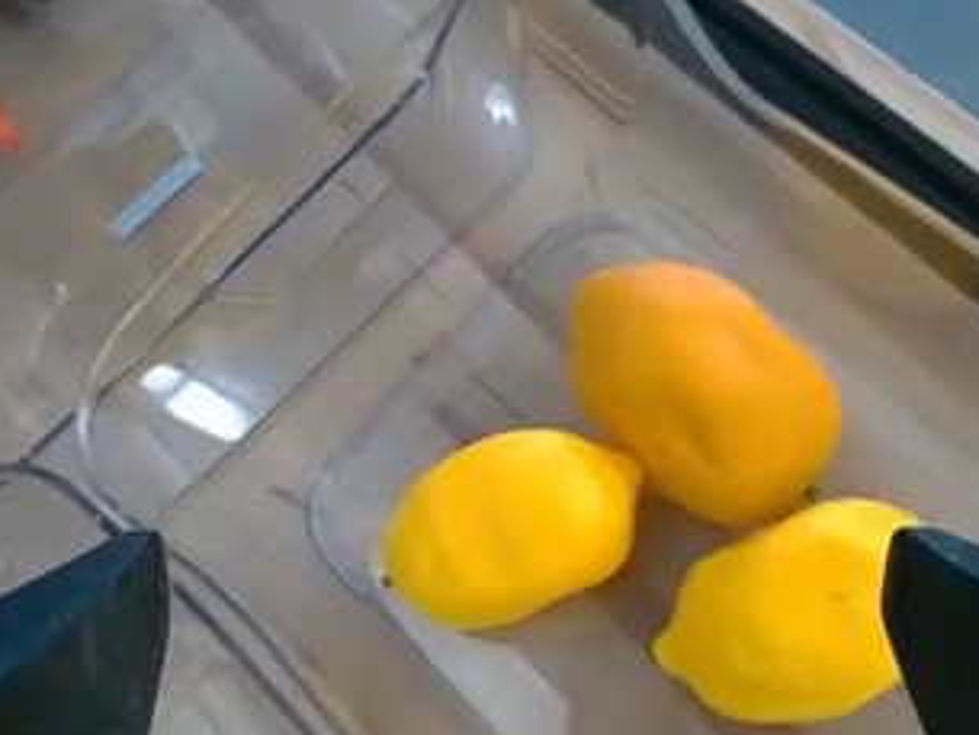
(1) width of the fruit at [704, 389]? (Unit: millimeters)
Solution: 49 mm
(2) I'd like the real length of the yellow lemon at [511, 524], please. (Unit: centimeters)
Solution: 7.1 cm
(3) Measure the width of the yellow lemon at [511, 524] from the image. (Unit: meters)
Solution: 0.044 m
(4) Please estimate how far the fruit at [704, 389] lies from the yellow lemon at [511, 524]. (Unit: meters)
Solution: 0.058 m
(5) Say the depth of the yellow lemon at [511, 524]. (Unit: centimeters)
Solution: 26.0 cm
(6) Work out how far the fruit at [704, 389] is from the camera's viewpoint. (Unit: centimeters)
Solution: 25.8 cm
